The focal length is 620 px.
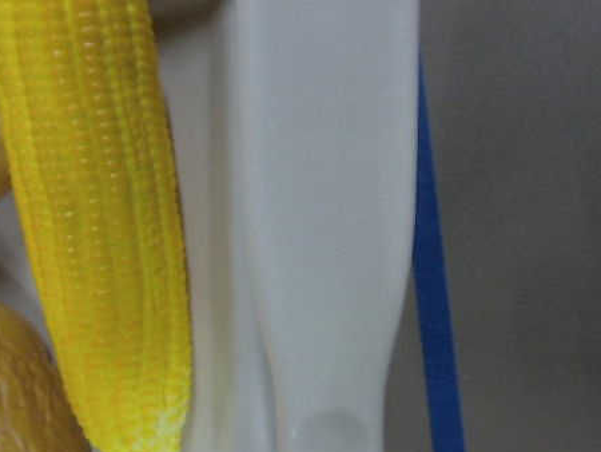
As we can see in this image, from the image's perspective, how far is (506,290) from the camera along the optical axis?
0.192 meters

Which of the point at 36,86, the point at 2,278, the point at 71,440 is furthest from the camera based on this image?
the point at 2,278

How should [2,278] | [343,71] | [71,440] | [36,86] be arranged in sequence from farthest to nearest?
[2,278], [71,440], [36,86], [343,71]

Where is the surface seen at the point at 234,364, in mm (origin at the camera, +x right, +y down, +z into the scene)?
(-23, 48, 211)

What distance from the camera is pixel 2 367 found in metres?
0.199

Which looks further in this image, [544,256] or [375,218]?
[544,256]

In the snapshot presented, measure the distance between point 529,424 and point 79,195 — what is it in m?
0.152

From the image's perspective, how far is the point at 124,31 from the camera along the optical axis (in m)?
0.182

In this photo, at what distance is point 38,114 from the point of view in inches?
7.03

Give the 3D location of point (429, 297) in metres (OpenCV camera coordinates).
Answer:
(0.041, 0.023, 0.199)

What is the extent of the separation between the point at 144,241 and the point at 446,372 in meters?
0.103

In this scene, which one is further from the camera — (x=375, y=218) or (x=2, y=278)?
(x=2, y=278)

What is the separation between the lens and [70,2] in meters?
0.174

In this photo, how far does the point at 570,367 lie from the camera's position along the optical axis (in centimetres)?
18.6

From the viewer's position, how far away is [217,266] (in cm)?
21.7

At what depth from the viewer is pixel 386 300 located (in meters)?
0.099

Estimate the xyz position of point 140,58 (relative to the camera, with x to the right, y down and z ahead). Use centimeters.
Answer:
(-4.9, -5.1, 18.7)

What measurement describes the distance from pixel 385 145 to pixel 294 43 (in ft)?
0.068

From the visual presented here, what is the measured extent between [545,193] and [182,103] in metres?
0.126

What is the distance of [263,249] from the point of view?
3.82 inches

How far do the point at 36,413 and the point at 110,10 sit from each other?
13.0 centimetres

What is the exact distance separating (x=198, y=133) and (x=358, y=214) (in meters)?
0.136
